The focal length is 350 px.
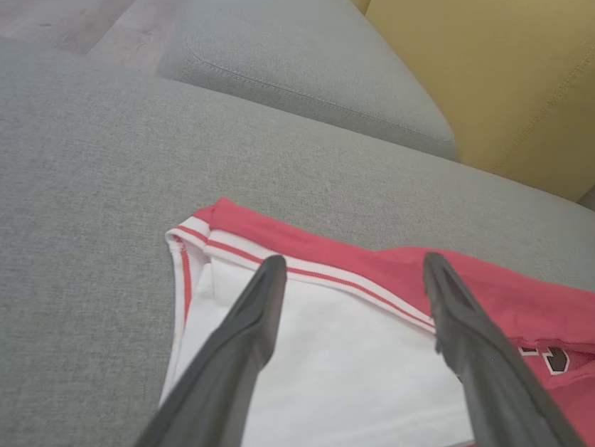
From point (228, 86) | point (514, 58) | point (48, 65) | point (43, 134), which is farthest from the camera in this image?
point (514, 58)

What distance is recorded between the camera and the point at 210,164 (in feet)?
0.912

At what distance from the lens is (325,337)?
188 mm

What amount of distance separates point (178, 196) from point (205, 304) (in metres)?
0.088

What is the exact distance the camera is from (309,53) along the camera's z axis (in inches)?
24.68

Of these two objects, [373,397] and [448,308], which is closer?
[448,308]

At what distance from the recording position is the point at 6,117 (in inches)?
10.16

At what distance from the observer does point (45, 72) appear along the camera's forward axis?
0.318 metres

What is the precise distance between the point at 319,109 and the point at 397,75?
29.3cm

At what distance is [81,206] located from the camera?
0.217 m

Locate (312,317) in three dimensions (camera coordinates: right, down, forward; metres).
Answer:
(0.008, 0.052, 0.192)

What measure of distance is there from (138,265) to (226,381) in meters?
0.150

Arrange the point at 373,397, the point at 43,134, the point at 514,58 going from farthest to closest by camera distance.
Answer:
the point at 514,58 > the point at 43,134 > the point at 373,397

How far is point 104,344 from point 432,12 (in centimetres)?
112.5

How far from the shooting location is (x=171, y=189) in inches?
9.70

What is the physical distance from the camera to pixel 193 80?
54.1cm

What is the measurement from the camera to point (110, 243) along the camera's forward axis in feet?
0.670

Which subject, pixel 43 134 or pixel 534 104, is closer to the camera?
pixel 43 134

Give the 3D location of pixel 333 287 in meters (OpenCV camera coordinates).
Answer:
(0.022, 0.038, 0.204)

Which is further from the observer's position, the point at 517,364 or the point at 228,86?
the point at 228,86

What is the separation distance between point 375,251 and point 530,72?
0.599 metres

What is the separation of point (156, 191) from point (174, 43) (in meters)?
0.449

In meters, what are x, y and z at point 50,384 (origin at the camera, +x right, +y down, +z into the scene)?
(-0.100, 0.066, 0.152)
